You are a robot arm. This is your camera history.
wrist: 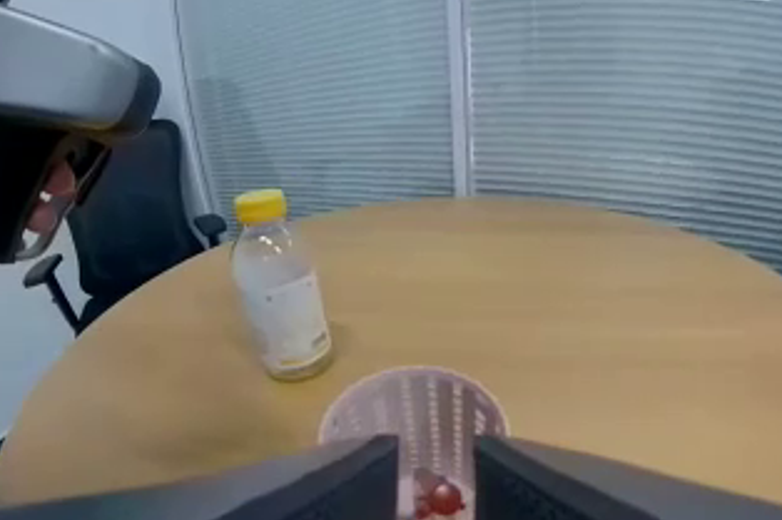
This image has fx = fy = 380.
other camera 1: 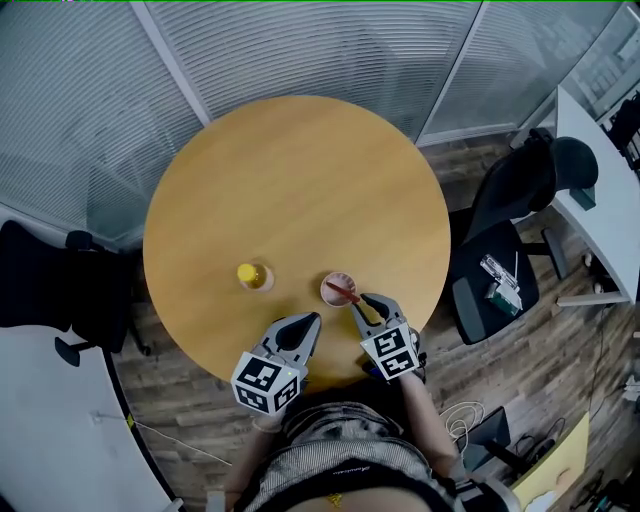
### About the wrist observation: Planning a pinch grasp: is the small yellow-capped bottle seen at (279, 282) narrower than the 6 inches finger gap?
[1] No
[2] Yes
2

